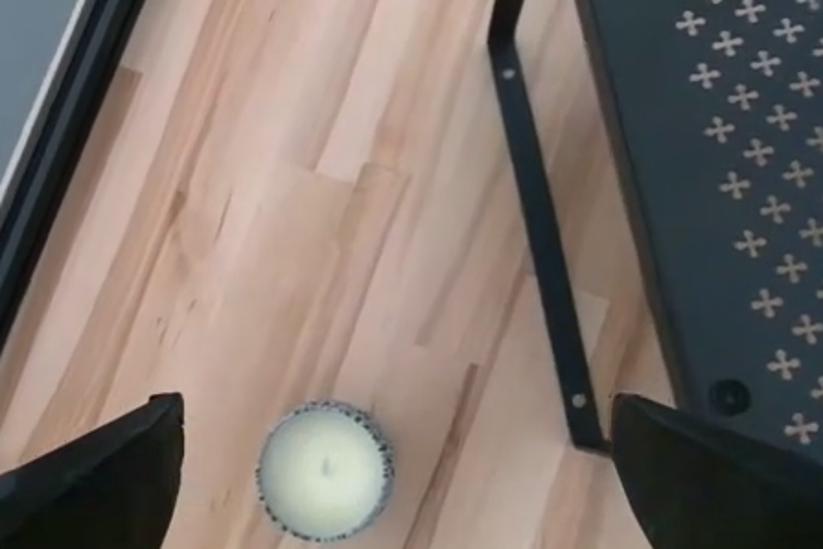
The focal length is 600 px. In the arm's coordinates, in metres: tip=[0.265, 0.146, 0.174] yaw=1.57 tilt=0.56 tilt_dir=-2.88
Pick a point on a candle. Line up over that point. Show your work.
Candle: pixel (323, 470)
Where the gripper would land: (434, 433)
Gap right in the image: about -0.048 m
Gap up in the image: about -0.016 m
Image right, in the arm's axes = (cos(yaw), sin(yaw)) = (cos(1.57), sin(1.57)) = (0.001, 1.000)
Image up, in the arm's axes = (-sin(yaw), cos(yaw)) = (-1.000, 0.001)
Move = gap right * image right + gap up * image up = -0.048 * (0.001, 1.000) + (-0.016) * (-1.000, 0.001) = (0.016, -0.048) m
Target = tip + move = (0.265, 0.146) + (0.016, -0.048) = (0.281, 0.098) m
Distance to move = sqrt(0.016^2 + (-0.048)^2) = 0.051 m
Lined up already (within 0.02 m)? 0.051 >= 0.02, so no
